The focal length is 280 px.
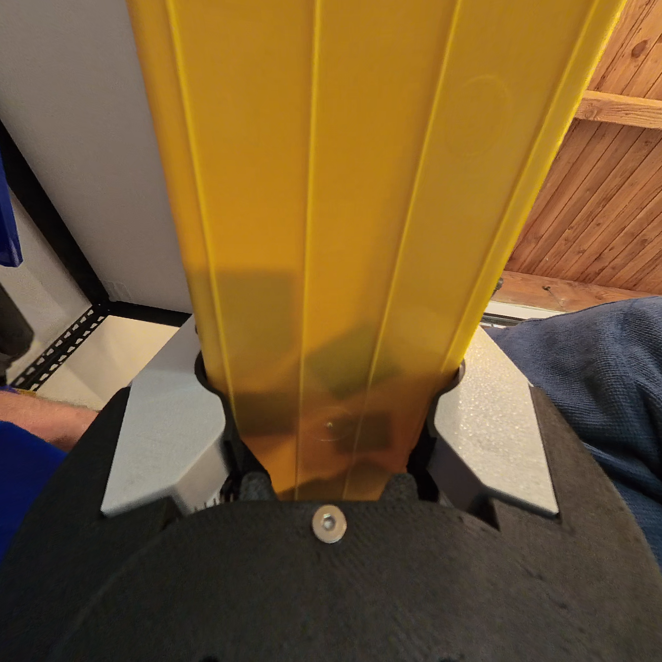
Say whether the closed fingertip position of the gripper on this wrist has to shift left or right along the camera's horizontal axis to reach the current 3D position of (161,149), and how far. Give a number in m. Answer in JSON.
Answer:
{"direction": "left", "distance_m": 0.033}

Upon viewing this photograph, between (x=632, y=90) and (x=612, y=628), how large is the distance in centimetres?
261.7

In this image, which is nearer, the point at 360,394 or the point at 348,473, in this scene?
the point at 360,394

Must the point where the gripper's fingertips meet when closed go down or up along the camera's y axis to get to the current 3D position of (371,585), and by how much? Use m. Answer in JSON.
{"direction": "down", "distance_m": 0.054}

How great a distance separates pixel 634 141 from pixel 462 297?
8.850 ft

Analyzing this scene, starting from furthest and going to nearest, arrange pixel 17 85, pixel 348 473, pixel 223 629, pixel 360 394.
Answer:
1. pixel 17 85
2. pixel 348 473
3. pixel 360 394
4. pixel 223 629

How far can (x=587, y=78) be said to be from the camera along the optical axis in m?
0.050

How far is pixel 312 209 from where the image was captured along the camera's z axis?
0.060 m

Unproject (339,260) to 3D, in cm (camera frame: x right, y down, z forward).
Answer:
(0.2, -1.7, 6.7)

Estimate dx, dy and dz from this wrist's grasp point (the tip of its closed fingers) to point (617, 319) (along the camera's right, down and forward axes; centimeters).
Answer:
(40.4, -0.1, 24.0)

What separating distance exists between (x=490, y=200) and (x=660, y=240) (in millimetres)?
3261

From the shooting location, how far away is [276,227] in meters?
0.062

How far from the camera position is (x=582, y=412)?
0.378m

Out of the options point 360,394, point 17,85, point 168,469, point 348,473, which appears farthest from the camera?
point 17,85

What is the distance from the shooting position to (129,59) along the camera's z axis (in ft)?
1.512

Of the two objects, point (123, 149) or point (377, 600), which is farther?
point (123, 149)

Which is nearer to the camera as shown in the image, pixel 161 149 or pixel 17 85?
pixel 161 149

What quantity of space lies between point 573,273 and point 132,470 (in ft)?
10.494

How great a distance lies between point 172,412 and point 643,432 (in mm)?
483

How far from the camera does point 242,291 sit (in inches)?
2.75

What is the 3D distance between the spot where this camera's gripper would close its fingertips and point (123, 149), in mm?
681

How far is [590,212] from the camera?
2021 mm

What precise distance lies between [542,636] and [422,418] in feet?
0.213

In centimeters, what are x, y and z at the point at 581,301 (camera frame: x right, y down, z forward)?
(203.8, -23.7, 226.0)

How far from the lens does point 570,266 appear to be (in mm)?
2346

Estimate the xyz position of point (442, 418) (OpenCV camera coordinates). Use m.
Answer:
(0.029, 0.023, 0.073)

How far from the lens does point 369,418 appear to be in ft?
0.323
